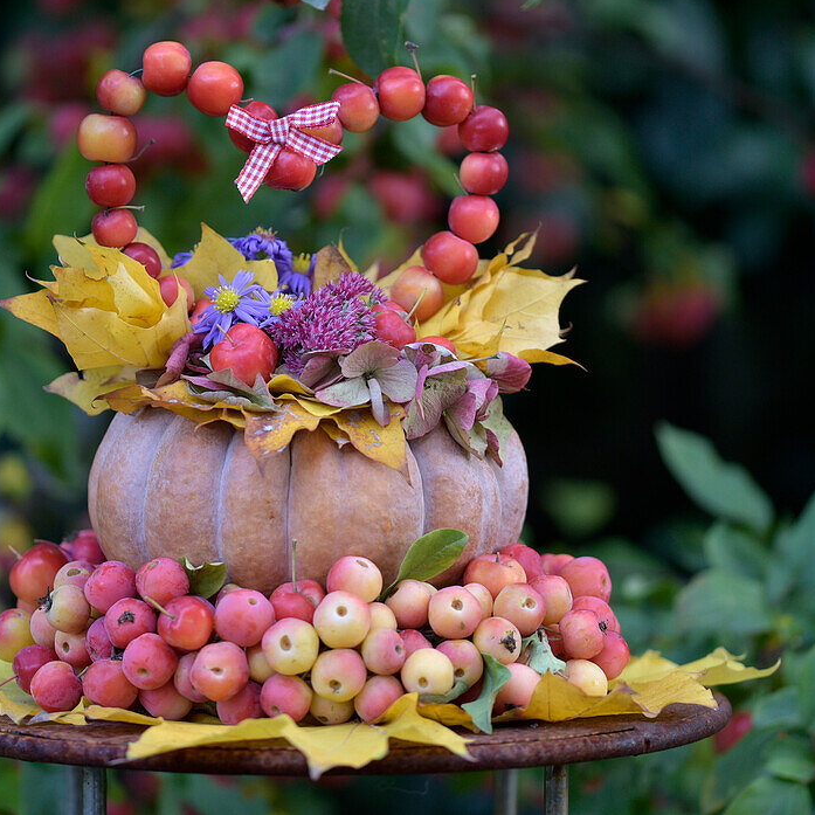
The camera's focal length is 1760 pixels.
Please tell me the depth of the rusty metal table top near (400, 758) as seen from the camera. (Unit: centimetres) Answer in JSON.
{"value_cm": 71.8}
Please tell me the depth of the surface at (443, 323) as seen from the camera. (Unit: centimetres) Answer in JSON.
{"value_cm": 86.7}
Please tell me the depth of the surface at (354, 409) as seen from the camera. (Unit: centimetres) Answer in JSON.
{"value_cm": 79.0}
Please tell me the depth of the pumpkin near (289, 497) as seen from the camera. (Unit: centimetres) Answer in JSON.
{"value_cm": 79.3}
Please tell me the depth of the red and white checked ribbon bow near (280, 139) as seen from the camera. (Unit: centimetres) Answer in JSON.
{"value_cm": 84.4}
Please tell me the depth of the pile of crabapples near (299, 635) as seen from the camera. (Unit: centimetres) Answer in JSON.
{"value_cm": 75.1}
